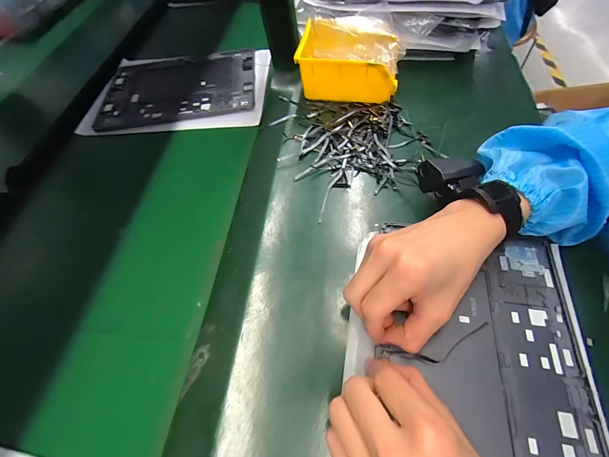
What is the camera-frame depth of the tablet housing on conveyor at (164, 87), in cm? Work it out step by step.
Opposite edges: (101, 102), (255, 78)
Physical size across the line of sight ≈ 26.4 cm
Size in pixels = √((255 - 101)² + (102 - 78)²) = 156 px
Focal length ≈ 290 px
Depth = focal length × physical size / size in pixels = 290 × 26.4 / 156 = 49.1 cm
